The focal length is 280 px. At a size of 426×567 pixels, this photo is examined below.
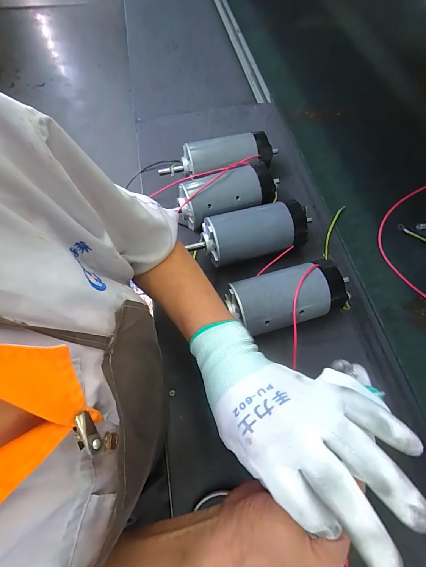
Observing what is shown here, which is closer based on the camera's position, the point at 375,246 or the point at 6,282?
the point at 6,282

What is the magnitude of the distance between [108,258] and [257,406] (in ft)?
0.574

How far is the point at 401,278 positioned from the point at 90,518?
51.8 cm

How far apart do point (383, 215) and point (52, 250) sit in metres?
0.552

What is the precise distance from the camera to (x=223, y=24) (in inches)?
32.61

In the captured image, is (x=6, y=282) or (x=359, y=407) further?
(x=359, y=407)

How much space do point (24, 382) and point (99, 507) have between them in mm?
104

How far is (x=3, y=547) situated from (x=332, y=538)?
0.646 feet

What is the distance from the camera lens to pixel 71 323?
182 mm

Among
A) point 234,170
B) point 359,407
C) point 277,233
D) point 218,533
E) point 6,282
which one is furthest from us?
point 234,170

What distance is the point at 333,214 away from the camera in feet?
1.725

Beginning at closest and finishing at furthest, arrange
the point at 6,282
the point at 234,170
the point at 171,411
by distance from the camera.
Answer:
the point at 6,282
the point at 171,411
the point at 234,170

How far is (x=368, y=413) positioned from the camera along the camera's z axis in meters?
0.188

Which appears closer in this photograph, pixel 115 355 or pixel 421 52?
pixel 115 355

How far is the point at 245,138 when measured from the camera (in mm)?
515

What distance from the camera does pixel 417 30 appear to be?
89.1 cm

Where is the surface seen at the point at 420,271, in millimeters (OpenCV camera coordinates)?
(363, -22, 489)

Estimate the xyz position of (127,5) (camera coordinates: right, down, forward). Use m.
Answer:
(-0.308, -1.000, 1.000)

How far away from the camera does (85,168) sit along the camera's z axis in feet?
0.716

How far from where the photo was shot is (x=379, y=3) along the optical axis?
2.884 feet

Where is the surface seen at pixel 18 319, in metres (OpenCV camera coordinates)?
(-0.111, 0.020, 0.159)

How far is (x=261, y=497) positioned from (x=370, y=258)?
1.379ft

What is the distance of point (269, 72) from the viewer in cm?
97.1
